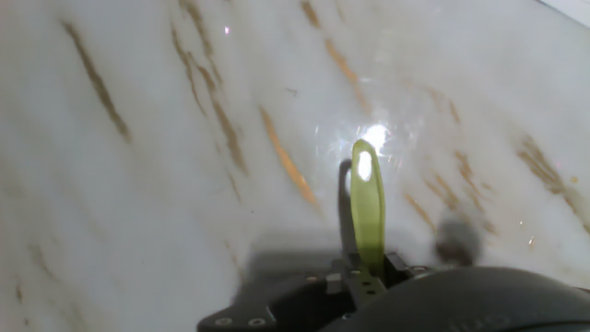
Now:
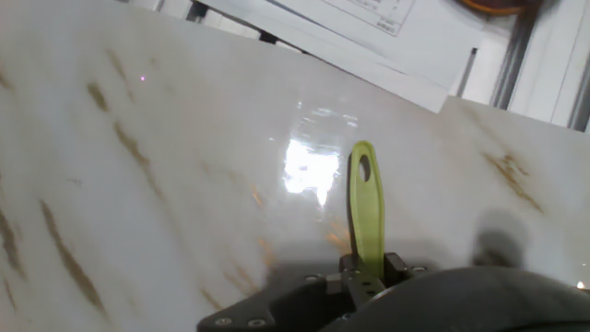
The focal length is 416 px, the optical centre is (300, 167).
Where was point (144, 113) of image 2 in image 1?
[352, 33]
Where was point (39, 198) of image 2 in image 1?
[258, 104]
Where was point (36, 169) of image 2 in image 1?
[255, 78]
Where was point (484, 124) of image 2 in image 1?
out of view
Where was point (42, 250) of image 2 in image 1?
[261, 149]
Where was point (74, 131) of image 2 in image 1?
[289, 46]
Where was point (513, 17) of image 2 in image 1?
out of view
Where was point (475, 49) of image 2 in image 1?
out of view
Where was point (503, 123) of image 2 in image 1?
out of view
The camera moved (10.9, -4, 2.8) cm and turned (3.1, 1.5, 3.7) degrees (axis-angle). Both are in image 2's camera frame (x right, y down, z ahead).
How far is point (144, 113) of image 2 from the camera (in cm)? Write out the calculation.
In image 1: (352, 33)
Lens distortion: small
With the camera's turn undone = (352, 33) rotated by (-3.1, -1.5, -3.7) degrees = (332, 55)
Parallax in x = 332 - 144 = 188 px
Pixels from centre = 332 - 300 = 32 px
Depth = (focal length · move right - pixels from centre · move ahead) / parallax = (416 · 10.9 - 32 · 2.8) / 188 = (4534.4 - 89.6) / 188 = 4444.8 / 188 = 23.6 cm
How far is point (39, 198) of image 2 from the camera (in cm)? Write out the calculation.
In image 1: (258, 104)
Lens distortion: small
With the camera's turn undone = (258, 104) rotated by (-3.1, -1.5, -3.7) degrees = (244, 130)
Parallax in x = 244 - 39 = 205 px
Pixels from centre = 244 - 300 = -56 px
Depth = (focal length · move right - pixels from centre · move ahead) / parallax = (416 · 10.9 - (-56) · 2.8) / 205 = (4534.4 - (-156.8)) / 205 = 4691.2 / 205 = 22.9 cm
